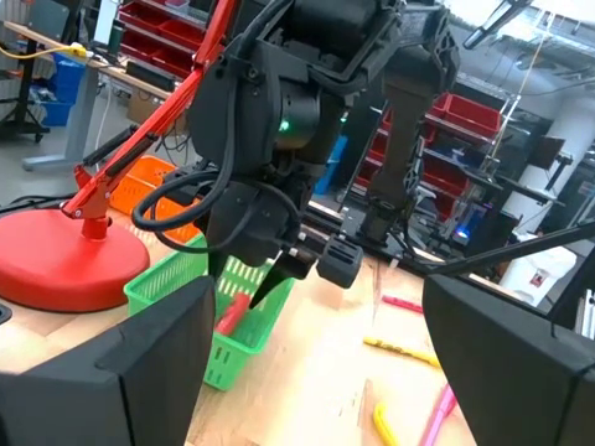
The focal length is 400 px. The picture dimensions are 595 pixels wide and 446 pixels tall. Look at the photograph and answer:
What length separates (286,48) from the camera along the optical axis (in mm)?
282

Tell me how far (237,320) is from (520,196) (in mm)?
4357

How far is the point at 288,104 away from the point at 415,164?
1.632 feet

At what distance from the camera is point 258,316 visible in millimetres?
420

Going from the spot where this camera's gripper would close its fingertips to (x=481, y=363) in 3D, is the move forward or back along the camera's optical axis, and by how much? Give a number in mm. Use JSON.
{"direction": "back", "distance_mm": 27}

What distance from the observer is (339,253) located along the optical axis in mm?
338

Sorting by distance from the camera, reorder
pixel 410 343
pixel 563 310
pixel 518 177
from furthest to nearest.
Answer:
pixel 518 177 > pixel 563 310 > pixel 410 343

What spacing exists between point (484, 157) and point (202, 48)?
477.4 centimetres

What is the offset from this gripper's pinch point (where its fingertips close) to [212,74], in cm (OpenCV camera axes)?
(-5.8, -10.9, 13.1)

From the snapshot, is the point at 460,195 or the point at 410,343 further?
the point at 460,195

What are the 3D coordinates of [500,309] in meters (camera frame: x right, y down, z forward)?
(0.042, 0.018, 0.083)

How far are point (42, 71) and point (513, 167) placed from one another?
4.444 m

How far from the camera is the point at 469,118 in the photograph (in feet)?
15.650

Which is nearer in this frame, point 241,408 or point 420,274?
point 241,408

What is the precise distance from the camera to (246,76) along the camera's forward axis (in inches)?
9.22

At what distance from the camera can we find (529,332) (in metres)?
0.072

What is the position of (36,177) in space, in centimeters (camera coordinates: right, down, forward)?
(-166.2, -28.8, 249.6)

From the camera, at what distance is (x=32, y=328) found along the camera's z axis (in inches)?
12.02

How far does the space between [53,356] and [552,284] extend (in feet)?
14.386

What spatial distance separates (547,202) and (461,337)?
4543 mm

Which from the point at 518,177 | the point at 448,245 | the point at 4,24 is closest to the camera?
the point at 4,24

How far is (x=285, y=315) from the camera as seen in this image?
463mm

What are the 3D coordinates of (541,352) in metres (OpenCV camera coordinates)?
(0.040, 0.021, 0.066)

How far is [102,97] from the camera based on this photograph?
2.945 metres

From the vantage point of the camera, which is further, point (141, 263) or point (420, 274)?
point (420, 274)

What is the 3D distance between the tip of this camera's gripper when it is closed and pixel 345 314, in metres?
0.425

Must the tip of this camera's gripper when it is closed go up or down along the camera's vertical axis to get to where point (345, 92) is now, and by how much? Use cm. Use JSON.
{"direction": "up", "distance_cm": 10.7}
